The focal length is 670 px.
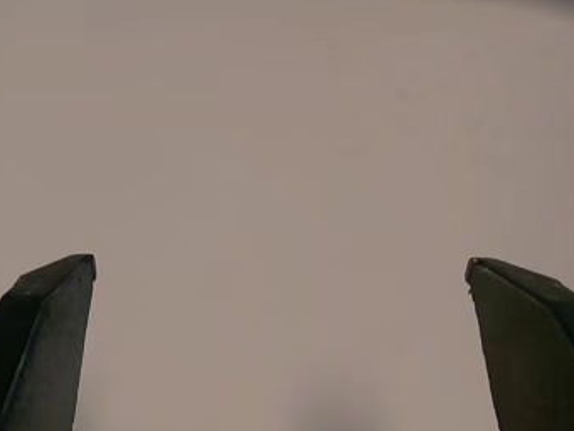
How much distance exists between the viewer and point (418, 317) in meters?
0.207

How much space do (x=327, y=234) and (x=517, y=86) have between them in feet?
0.415

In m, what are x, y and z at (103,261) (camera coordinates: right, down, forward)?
(-0.061, 0.015, 0.216)

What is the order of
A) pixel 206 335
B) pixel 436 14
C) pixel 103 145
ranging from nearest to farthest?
pixel 206 335
pixel 103 145
pixel 436 14

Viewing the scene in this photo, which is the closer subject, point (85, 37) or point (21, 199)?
point (21, 199)

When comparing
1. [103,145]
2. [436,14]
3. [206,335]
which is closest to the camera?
[206,335]

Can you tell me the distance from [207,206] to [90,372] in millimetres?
76

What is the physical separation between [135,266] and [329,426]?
0.081 metres

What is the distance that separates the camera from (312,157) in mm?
259

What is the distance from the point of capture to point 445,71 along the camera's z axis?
30.5 centimetres

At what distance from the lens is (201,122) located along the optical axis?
10.71 inches

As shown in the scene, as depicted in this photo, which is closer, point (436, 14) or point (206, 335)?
point (206, 335)

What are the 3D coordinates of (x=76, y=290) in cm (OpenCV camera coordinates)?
(-3.7, 1.3, 11.4)

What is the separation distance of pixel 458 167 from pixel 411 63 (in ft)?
0.239

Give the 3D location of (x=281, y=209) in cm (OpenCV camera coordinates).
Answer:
(-0.2, -0.2, 23.8)

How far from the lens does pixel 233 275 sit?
0.215 m

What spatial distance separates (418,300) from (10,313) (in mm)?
143

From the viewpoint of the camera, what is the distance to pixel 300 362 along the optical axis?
0.634ft

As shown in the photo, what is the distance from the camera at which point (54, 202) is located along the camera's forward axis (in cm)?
23.5

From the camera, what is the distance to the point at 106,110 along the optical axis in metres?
0.276

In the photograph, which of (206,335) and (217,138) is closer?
(206,335)

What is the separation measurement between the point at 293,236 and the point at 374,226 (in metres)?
0.028

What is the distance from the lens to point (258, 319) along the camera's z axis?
0.666ft
